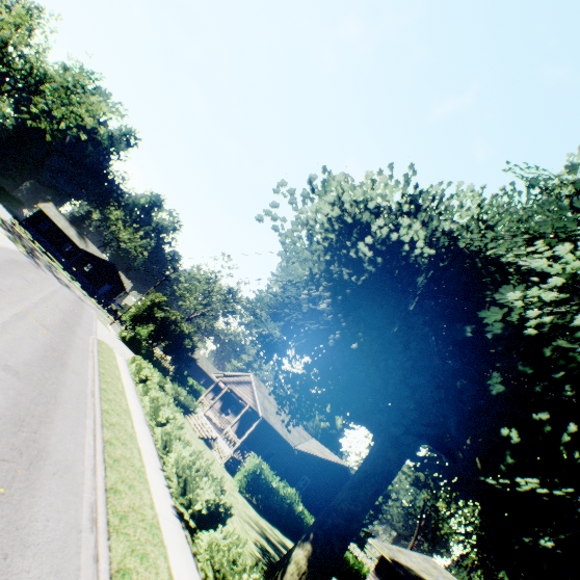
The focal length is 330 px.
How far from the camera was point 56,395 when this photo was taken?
10.6m

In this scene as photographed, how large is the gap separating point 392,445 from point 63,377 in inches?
530

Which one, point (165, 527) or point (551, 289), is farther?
point (551, 289)

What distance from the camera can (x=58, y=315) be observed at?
2117 centimetres

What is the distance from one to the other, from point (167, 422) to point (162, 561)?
381 inches

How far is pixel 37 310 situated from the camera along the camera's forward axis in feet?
58.7

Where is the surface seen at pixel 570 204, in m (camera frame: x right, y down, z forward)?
(12.49, -3.80, 15.18)

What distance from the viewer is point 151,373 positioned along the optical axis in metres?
23.5

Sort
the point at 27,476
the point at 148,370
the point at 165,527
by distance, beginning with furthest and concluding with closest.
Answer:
the point at 148,370 → the point at 165,527 → the point at 27,476

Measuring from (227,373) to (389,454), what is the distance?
21.8 meters

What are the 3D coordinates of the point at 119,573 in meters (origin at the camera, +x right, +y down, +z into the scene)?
(-3.17, 5.26, 5.95)

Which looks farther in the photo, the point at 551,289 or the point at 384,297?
the point at 551,289

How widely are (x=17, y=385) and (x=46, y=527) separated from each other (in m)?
4.96

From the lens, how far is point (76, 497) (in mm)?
7025

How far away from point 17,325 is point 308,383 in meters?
13.3

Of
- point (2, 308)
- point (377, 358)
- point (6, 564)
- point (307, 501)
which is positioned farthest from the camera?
point (307, 501)

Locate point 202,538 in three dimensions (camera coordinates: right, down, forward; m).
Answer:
(-2.62, 7.44, 9.65)

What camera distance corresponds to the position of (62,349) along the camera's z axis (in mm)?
15519

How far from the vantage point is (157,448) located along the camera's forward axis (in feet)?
46.8

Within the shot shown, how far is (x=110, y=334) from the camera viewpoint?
3404 centimetres

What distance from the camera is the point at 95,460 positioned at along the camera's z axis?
9.07 m

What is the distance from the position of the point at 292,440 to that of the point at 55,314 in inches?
778
